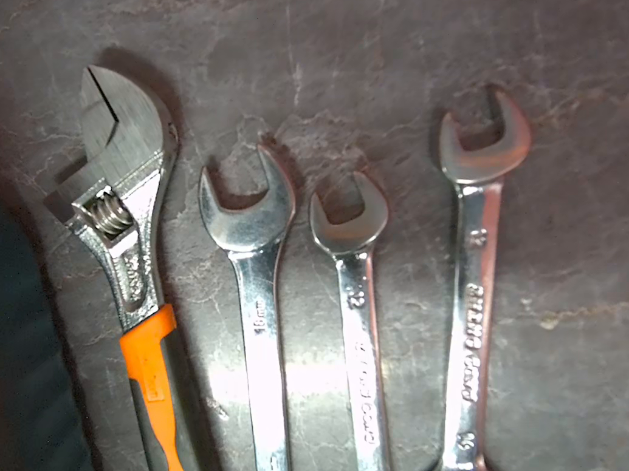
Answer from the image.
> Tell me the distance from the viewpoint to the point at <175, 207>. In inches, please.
Roughly 6.0 in from the viewpoint.
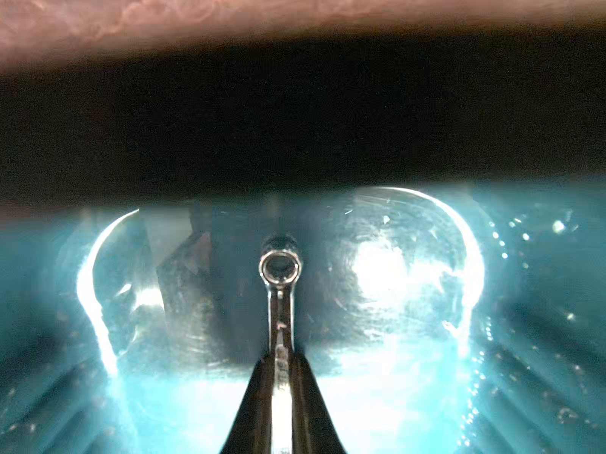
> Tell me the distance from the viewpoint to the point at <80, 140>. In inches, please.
Roughly 2.7 in from the viewpoint.
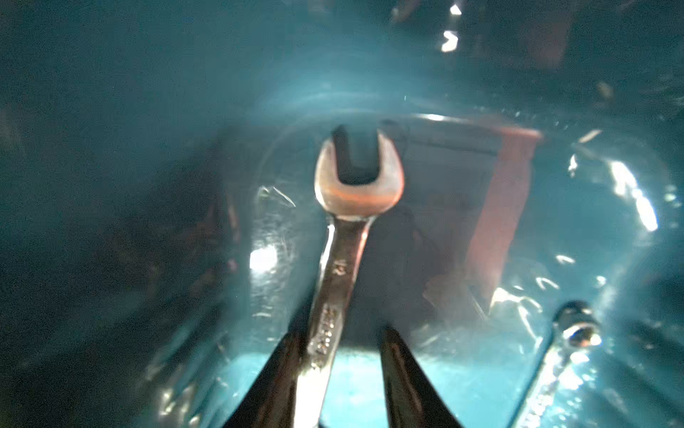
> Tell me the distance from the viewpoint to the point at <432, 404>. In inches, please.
Roughly 2.4 in from the viewpoint.
